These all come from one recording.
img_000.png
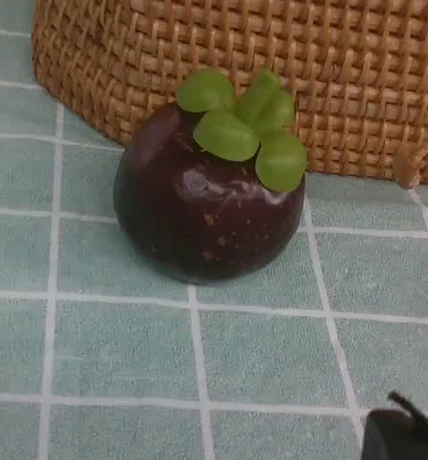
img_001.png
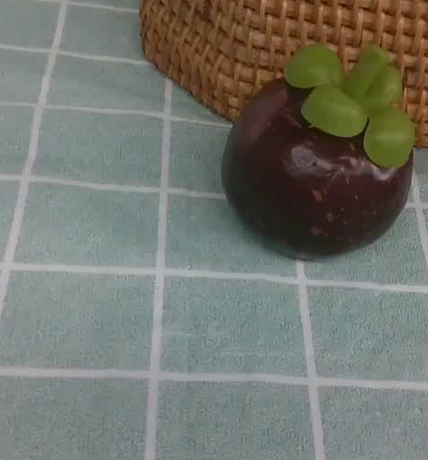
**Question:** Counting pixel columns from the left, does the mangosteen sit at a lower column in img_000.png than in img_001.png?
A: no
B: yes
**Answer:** B

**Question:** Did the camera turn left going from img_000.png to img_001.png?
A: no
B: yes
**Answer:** B

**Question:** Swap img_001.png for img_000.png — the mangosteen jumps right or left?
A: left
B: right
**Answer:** A

